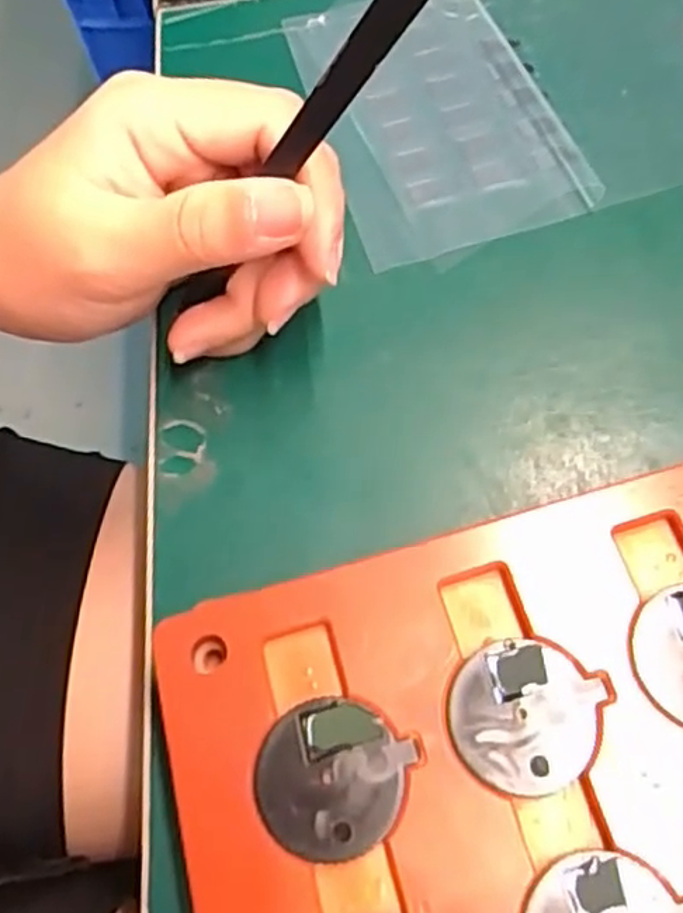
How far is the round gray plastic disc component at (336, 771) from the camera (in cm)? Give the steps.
Edge pixels: (255, 761), (417, 761)
Actual size ≈ 3.1 cm
Size in the image = 417 - 255 = 162 px
Focal length ≈ 870 px
Distance from the camera = focal length * actual size / size in the image = 870 * 3.1 / 162 = 16.6 cm
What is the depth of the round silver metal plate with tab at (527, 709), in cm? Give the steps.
Edge pixels: (447, 698), (609, 698)
Actual size ≈ 3.2 cm
Size in the image = 609 - 447 = 162 px
Distance from the camera = focal length * actual size / size in the image = 870 * 3.2 / 162 = 17.2 cm
